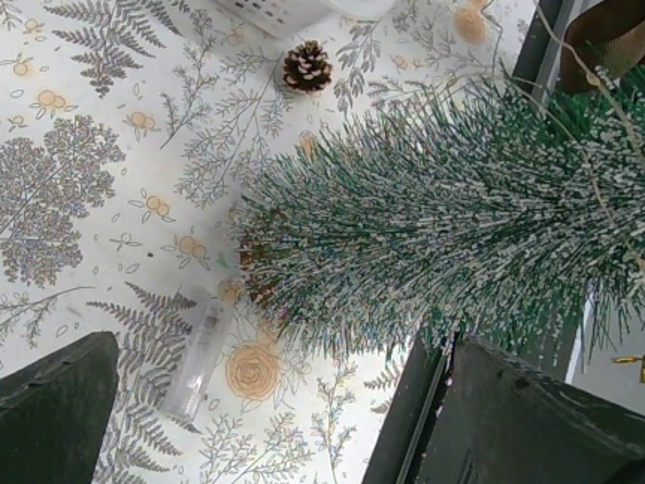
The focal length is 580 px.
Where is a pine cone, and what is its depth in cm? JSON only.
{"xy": [306, 63], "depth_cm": 43.9}
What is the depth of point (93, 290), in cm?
37.1
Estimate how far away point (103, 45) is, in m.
0.404
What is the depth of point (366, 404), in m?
0.442
